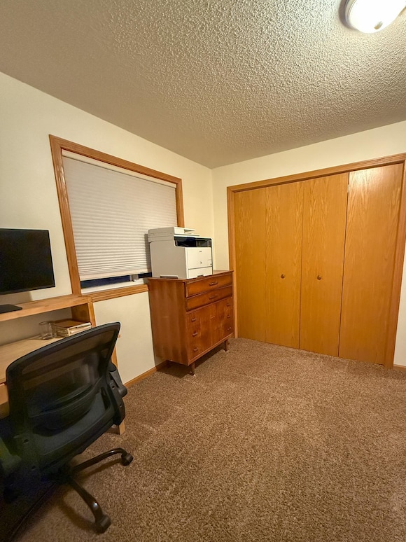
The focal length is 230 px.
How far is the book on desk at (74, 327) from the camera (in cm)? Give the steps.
Opposite edges: (52, 330), (91, 324)
Real size: about 27.3 cm
Apparent size = sqrt((91 - 52)^2 + (330 - 324)^2) = 39 px
Distance = focal length * real size / apparent size = 230 * 27.3 / 39 = 161.0 cm
